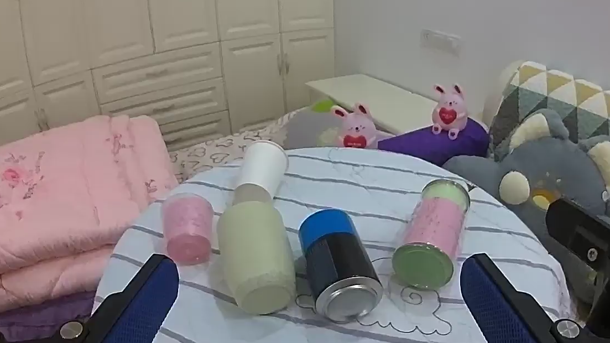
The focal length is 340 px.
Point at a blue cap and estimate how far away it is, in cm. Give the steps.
Location: (326, 222)
Edges: (299, 235), (350, 219)
Size in pixels = sqrt((350 - 299)^2 + (235 - 219)^2) = 53 px
Actual size ≈ 5.8 cm
Distance from the camera = focal length * actual size / size in pixels = 340 * 5.8 / 53 = 37.2 cm
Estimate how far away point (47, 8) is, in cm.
131.3
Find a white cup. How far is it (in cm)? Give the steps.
Location: (264, 165)
Edges: (243, 162), (283, 174)
Size in pixels = sqrt((283 - 243)^2 + (174 - 162)^2) = 42 px
Actual size ≈ 6.1 cm
Distance from the camera = focal length * actual size / size in pixels = 340 * 6.1 / 42 = 49.4 cm
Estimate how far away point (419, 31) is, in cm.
156.2
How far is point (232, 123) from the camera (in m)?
2.159
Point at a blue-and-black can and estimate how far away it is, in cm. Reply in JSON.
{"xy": [347, 290], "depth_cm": 28.2}
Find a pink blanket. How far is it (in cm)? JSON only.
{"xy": [40, 212], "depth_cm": 70.5}
